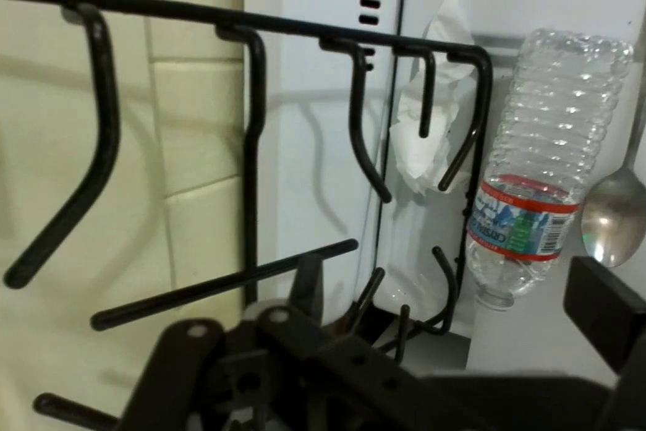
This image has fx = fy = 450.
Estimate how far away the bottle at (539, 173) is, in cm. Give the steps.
Actual span ≈ 19.0 cm
Edges: (498, 309), (582, 34)
Span in pixels = √((582 - 498)² + (309 - 34)²) = 288 px
Depth = focal length × actual span / span in pixels = 450 × 19.0 / 288 = 29.7 cm
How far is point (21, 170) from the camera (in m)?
0.20
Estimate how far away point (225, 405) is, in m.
0.11
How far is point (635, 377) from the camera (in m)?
0.09
